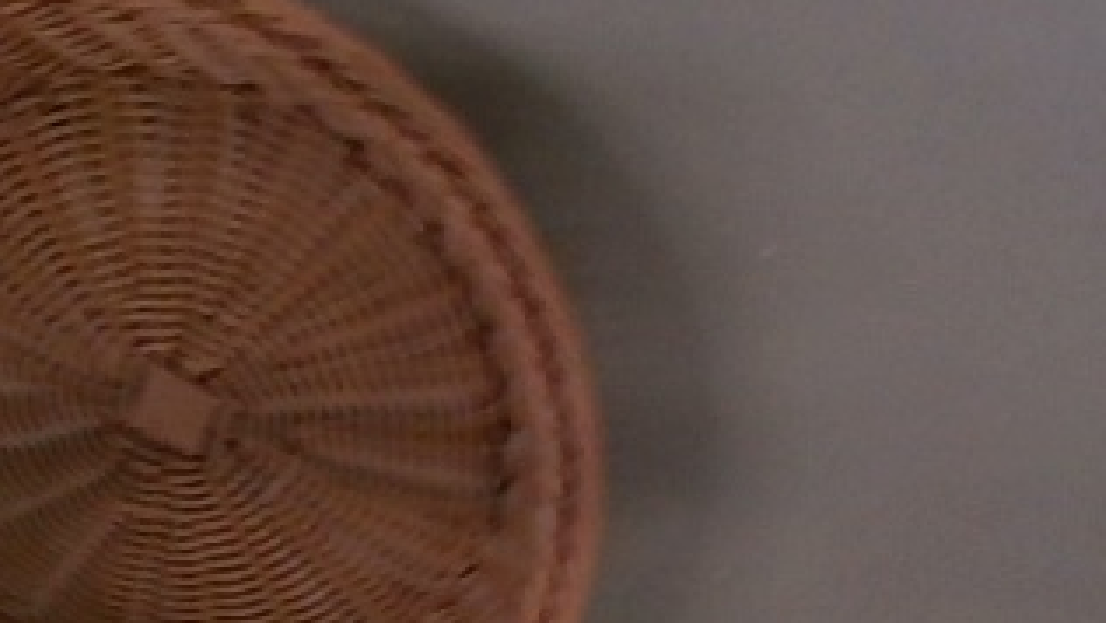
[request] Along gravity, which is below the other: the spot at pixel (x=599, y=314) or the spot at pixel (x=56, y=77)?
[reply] spot at pixel (x=599, y=314)
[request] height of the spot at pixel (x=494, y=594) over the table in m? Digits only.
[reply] 0.031
